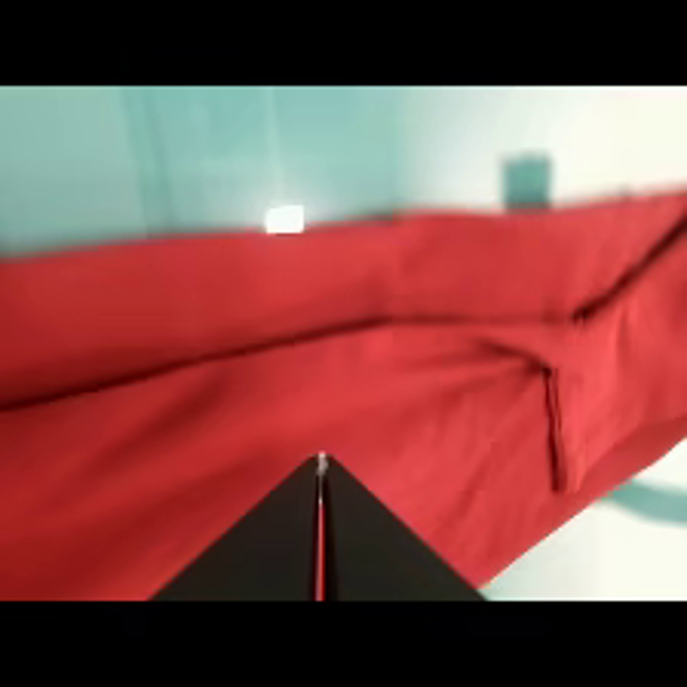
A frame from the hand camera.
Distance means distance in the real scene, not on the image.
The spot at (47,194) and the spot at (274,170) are 88 millimeters apart.
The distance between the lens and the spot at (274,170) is 283 millimeters.
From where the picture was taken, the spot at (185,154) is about 259 millimeters away.
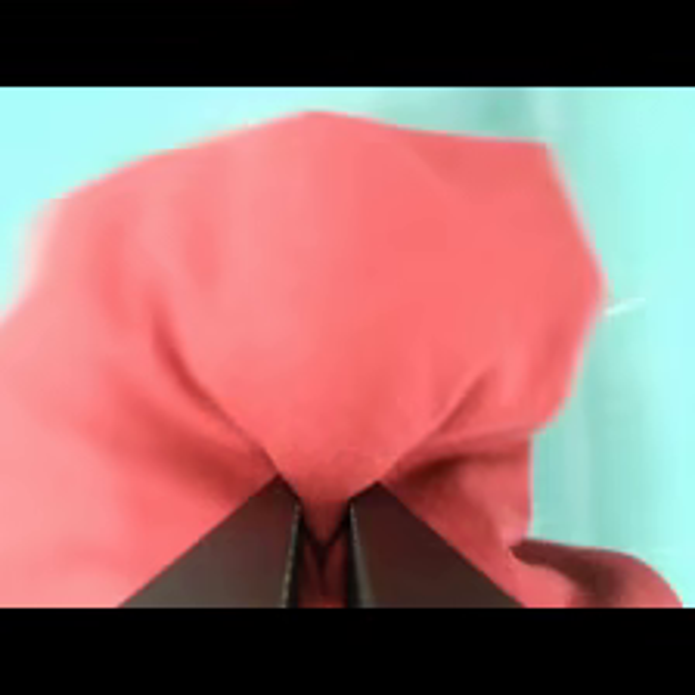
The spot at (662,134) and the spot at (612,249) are 46 millimeters apart.
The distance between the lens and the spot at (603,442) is 292 millimeters.
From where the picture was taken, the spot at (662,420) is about 288 millimeters away.
